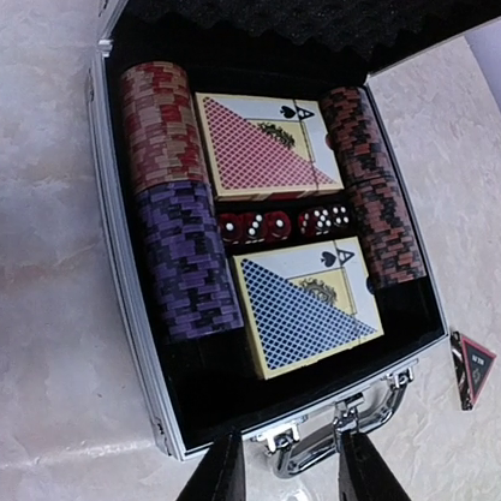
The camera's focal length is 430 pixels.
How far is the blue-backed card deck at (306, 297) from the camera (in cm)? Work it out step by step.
Actual size ≈ 6.3 cm
Edge pixels: (296, 247), (320, 359)
Apparent size = sqrt((320 - 296)^2 + (359 - 247)^2) = 115 px
Distance from the camera = focal length * actual size / apparent size = 430 * 6.3 / 115 = 23.6 cm
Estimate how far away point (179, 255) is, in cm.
17.8
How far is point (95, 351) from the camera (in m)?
0.18
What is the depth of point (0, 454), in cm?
14.3
